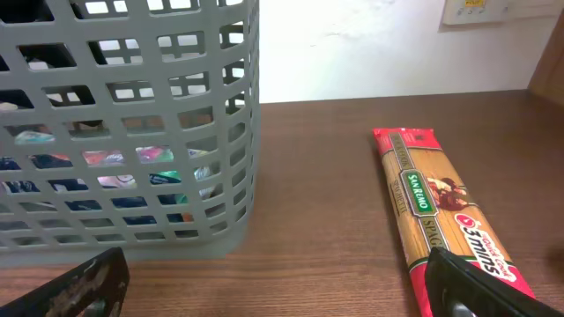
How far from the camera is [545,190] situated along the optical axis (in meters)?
0.350

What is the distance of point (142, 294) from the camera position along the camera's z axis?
25.8 cm

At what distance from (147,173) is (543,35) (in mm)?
744

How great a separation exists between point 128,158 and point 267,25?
16.87 inches

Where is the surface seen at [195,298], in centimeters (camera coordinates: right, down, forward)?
(-7.5, 12.5, 25.3)

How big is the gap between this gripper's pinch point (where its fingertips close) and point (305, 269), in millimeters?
193

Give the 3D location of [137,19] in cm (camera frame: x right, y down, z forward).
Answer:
(-7.2, -6.9, 14.3)

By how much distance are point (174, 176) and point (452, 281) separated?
19.6 cm

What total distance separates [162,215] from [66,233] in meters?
0.094

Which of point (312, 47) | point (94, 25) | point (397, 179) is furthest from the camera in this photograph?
point (312, 47)

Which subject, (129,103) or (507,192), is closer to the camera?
(129,103)

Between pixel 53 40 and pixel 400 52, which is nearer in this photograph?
pixel 53 40

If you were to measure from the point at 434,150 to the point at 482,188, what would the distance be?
0.073 m

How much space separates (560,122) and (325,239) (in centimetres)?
49.6

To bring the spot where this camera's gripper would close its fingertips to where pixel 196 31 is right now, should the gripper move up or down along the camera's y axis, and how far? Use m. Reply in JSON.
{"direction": "up", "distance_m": 0.103}

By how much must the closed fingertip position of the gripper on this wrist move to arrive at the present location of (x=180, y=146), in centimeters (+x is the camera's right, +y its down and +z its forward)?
(-6.7, -4.2, 10.0)

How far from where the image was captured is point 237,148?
0.228 meters

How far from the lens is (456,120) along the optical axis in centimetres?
51.2

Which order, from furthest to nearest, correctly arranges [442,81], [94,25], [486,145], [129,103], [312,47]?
[442,81], [312,47], [486,145], [129,103], [94,25]

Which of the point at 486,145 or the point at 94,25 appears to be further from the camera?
the point at 486,145

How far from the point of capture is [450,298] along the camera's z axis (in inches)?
3.07

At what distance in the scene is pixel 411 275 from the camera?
24.1 cm

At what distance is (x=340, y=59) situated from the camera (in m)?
0.573

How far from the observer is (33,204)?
0.229 metres

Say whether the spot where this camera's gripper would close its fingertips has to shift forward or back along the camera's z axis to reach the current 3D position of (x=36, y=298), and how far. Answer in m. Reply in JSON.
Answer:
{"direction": "back", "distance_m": 0.034}

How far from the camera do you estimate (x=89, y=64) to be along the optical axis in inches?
6.06

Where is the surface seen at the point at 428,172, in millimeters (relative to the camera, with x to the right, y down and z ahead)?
(179, 18, 341)
